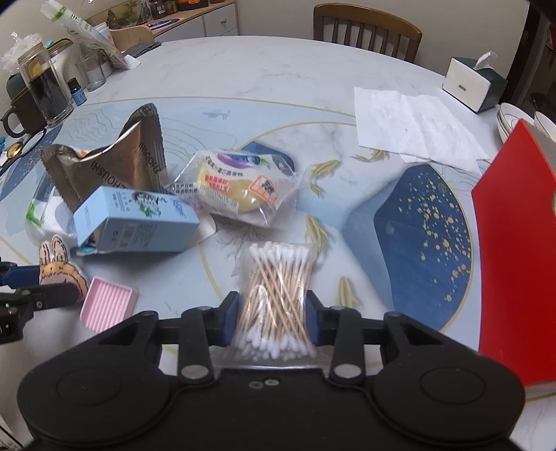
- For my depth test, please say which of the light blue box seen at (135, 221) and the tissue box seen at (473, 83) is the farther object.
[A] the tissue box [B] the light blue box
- A
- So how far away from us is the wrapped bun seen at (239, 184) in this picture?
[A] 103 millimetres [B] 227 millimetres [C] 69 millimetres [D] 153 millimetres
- D
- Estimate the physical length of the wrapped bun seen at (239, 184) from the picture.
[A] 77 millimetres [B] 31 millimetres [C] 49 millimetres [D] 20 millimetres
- A
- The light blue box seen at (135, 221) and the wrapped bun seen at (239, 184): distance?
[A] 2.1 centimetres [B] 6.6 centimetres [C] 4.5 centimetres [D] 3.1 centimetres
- B
